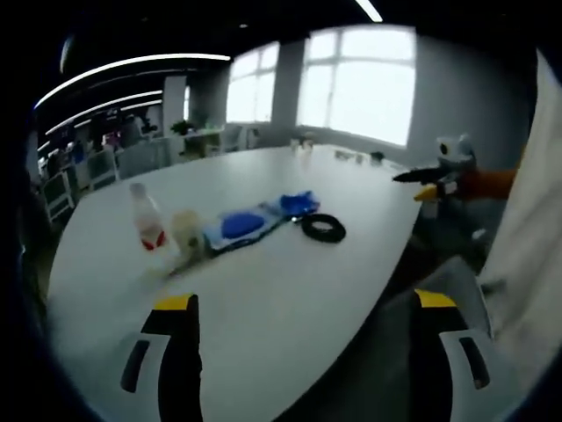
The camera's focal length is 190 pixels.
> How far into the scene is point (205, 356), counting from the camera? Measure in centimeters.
16.9 centimeters.
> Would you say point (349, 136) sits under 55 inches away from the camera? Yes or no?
No.
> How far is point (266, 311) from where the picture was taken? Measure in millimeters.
252 millimeters.
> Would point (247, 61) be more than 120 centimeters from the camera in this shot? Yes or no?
Yes.
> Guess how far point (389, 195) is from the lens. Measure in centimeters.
75.1 centimeters.
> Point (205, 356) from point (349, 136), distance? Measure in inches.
102.4 inches.
